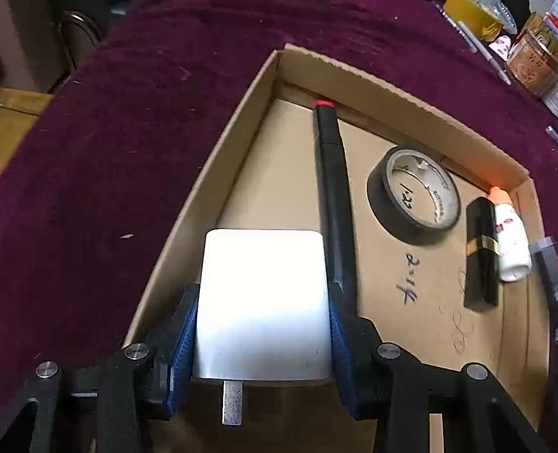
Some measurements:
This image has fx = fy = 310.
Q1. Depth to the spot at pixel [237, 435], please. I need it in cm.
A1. 10.7 cm, roughly.

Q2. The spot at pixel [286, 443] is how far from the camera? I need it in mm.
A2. It's roughly 110 mm from the lens.

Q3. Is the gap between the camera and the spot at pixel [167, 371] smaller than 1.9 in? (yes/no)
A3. No.

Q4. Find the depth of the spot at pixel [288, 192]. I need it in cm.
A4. Roughly 15.7 cm from the viewpoint.

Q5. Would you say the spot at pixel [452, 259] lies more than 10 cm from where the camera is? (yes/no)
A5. Yes.

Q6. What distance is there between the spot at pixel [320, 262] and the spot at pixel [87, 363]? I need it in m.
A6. About 0.103 m apart.

